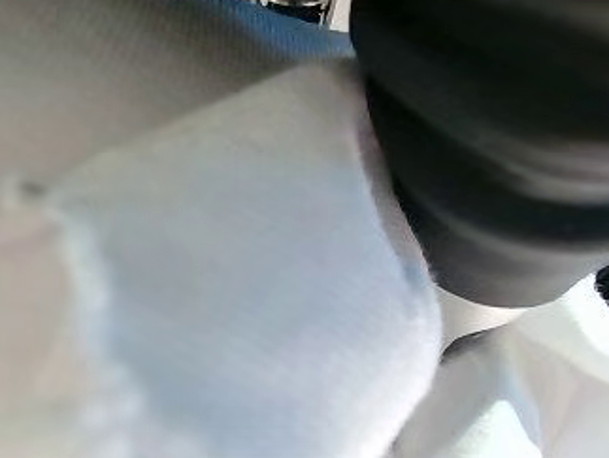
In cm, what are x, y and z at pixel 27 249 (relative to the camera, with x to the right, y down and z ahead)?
(-3.4, 0.2, 6.9)

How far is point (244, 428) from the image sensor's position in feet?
0.234

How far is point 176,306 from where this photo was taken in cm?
7.1

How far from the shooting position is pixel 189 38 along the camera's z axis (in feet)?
0.249

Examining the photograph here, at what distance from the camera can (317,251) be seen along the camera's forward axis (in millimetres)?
73

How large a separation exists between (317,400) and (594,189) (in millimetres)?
38

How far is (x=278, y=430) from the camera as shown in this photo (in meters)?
0.072

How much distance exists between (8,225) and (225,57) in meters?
0.035

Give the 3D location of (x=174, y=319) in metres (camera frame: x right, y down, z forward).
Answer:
(-0.016, 0.011, 0.070)

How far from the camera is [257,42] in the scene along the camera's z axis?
78 mm

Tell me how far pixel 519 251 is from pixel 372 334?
1.9 centimetres

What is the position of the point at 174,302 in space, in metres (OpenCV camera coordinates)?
(-0.016, 0.009, 0.071)

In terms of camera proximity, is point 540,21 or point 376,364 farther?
point 376,364

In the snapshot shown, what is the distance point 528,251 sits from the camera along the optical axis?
69mm

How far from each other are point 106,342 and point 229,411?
1.8cm

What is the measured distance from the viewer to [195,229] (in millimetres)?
72

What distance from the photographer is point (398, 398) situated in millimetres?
79

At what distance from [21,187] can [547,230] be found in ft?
0.201
